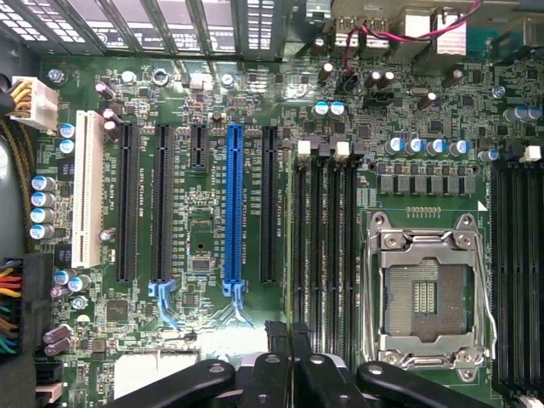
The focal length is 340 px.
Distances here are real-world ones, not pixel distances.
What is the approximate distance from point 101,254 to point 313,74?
0.167 m

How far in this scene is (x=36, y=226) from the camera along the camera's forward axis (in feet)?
0.605

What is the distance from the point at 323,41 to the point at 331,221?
0.361 ft

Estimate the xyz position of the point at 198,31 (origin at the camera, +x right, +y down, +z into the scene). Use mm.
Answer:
(-38, -92, 174)

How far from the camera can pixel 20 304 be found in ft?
0.559

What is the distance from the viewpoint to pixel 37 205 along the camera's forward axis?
7.29 inches

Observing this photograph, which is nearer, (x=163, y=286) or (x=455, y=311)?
(x=163, y=286)

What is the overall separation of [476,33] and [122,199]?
23.1 centimetres

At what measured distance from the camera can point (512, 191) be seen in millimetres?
206

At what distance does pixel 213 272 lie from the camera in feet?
0.649

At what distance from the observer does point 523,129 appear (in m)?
0.213

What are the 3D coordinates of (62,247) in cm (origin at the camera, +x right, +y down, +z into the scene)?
(-11.9, 2.3, 19.0)

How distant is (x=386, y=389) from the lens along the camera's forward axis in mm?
96

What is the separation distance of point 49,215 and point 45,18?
10.3 cm

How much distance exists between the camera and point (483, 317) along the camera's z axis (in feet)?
0.668

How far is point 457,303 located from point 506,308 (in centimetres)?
3.2

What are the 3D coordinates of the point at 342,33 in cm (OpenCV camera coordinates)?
(4.1, -10.0, 19.1)

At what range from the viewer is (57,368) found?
18.7 centimetres

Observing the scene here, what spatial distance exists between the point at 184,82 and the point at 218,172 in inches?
2.31

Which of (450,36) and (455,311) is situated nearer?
(450,36)
